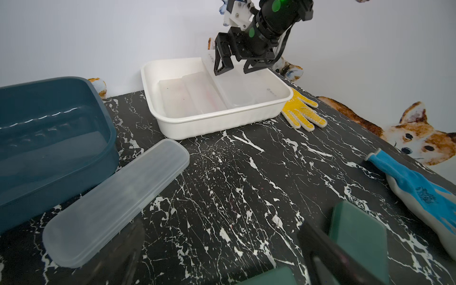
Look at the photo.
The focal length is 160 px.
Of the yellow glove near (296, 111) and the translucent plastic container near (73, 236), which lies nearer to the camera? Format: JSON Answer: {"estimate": "translucent plastic container"}
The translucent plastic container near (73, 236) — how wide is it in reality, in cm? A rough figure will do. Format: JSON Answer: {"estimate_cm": 8}
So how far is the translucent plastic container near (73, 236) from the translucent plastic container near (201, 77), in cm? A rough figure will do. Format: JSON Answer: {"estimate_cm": 40}
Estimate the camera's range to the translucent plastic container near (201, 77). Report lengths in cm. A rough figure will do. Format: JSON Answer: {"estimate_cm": 46}
